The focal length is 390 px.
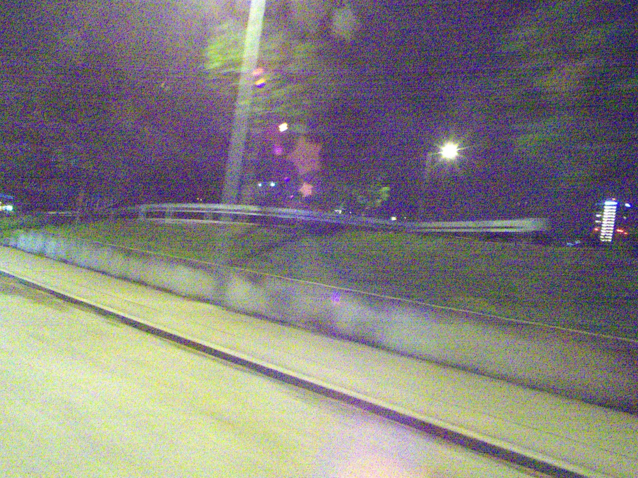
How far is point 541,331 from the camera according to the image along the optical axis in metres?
5.86

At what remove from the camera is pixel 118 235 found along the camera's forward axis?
13.5 metres

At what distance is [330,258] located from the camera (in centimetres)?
959

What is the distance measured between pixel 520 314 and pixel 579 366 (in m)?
0.99

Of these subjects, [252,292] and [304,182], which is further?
[304,182]

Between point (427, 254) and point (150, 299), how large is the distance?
6.54 metres

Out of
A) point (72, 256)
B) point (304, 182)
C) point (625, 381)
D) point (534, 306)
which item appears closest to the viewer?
point (625, 381)

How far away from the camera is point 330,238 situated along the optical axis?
11487 mm

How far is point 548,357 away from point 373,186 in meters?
30.0

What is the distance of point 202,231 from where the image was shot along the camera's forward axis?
1270 centimetres

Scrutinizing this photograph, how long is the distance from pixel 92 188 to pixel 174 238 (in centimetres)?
3964

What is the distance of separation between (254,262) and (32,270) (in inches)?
271

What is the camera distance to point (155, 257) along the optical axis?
10.7m

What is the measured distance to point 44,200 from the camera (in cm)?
6321

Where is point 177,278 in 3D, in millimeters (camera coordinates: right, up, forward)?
(-3698, -991, 10120)

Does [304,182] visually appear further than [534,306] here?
Yes

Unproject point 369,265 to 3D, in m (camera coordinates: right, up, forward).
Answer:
(1.13, -0.59, 8.99)

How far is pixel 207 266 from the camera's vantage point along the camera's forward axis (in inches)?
376

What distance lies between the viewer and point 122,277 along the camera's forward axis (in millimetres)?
11544

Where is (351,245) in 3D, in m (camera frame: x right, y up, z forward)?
(0.88, -0.18, 10.66)

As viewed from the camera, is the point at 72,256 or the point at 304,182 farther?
the point at 304,182

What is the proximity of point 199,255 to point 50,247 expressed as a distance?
26.7 feet

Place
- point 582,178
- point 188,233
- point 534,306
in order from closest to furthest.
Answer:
point 534,306
point 582,178
point 188,233
